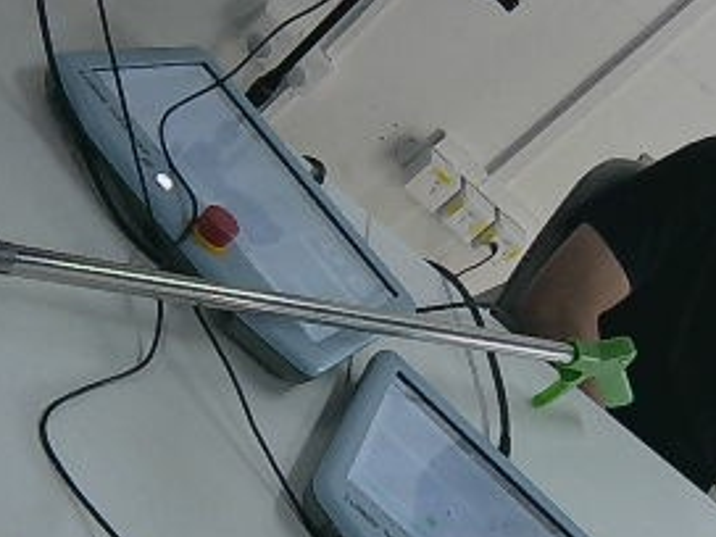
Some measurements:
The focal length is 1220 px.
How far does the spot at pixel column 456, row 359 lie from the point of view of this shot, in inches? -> 43.7 in
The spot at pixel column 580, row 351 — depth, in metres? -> 1.088 m
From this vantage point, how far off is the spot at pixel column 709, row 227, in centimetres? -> 144.4 cm
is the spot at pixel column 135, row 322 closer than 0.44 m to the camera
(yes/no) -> No
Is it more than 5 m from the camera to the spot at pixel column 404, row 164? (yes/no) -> No
